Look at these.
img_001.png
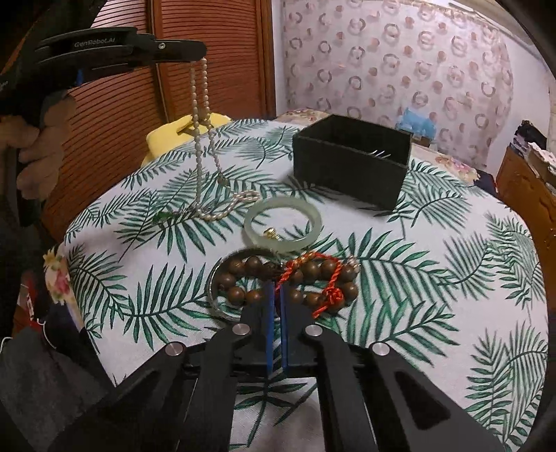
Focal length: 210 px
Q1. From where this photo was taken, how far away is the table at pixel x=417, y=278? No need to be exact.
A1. 15 centimeters

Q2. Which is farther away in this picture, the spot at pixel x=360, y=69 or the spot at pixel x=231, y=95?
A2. The spot at pixel x=360, y=69

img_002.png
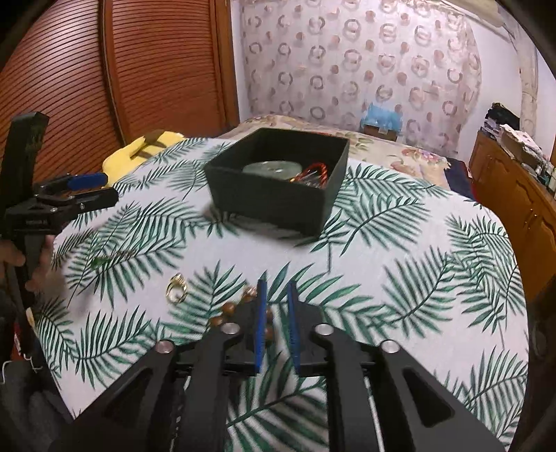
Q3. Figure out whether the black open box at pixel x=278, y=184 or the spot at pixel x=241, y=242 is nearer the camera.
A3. The black open box at pixel x=278, y=184

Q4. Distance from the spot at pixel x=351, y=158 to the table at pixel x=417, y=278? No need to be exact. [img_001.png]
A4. 13 centimeters

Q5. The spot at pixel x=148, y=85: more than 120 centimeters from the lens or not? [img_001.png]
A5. Nope

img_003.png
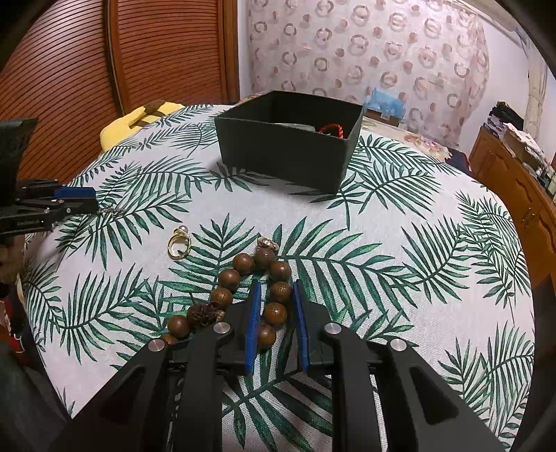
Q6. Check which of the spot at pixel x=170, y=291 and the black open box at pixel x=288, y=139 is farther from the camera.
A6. The black open box at pixel x=288, y=139

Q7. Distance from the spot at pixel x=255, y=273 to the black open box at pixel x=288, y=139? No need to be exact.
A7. 11 centimeters

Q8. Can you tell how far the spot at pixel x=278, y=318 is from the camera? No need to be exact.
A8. 11 centimeters

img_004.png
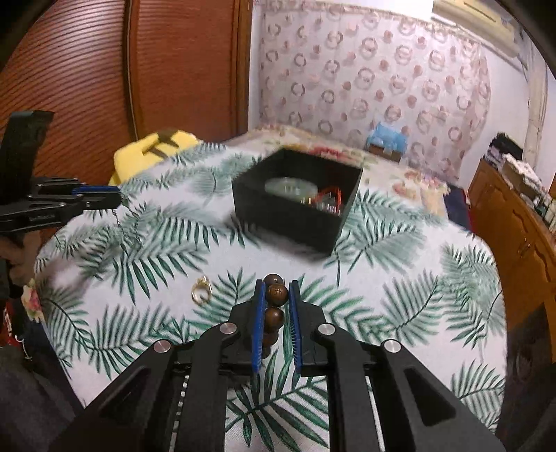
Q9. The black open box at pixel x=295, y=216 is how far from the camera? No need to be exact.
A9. 22 centimeters

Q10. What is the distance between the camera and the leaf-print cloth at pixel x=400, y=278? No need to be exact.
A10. 21 centimeters

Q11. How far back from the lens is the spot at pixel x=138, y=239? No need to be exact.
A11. 24 centimeters

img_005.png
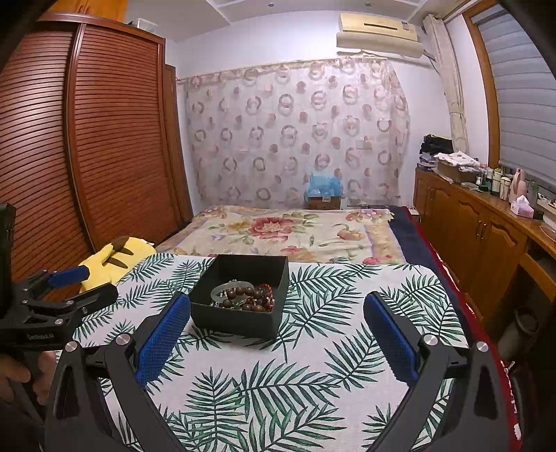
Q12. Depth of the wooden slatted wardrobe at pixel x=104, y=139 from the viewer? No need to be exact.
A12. 71 centimeters

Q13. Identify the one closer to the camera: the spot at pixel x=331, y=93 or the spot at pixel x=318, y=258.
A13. The spot at pixel x=318, y=258

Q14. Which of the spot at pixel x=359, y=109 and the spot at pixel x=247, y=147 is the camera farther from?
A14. The spot at pixel x=247, y=147

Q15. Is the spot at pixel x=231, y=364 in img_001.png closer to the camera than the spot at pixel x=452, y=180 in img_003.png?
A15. Yep

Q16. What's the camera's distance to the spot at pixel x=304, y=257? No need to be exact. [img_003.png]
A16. 15 centimeters

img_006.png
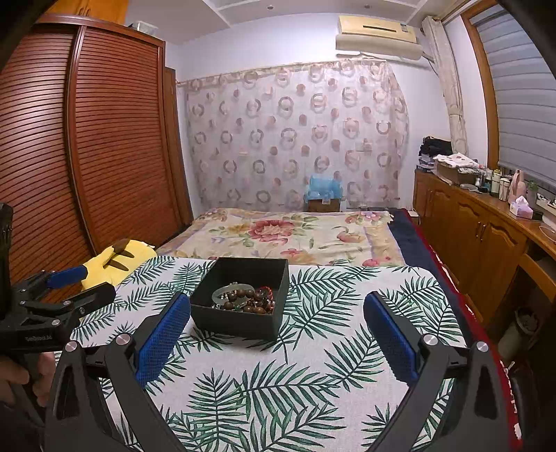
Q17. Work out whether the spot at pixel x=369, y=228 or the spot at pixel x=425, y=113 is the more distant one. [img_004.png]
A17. The spot at pixel x=425, y=113

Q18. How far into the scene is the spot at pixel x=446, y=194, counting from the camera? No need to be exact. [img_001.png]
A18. 23 centimeters

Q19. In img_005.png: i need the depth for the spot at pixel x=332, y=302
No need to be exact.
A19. 32 centimeters

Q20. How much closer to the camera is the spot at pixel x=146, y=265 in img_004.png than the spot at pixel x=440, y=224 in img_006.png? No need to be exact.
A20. 117 centimeters

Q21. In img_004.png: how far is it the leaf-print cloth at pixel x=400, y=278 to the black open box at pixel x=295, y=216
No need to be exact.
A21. 14 centimeters

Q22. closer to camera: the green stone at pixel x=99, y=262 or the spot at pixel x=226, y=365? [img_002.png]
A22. The spot at pixel x=226, y=365

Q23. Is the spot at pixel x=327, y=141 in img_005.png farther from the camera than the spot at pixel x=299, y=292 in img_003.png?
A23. Yep

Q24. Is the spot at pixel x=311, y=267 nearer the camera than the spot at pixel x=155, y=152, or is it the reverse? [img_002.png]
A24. The spot at pixel x=311, y=267

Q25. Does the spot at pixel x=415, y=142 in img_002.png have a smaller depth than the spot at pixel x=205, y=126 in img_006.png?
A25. Yep

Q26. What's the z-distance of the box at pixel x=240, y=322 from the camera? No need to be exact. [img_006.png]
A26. 26 centimeters

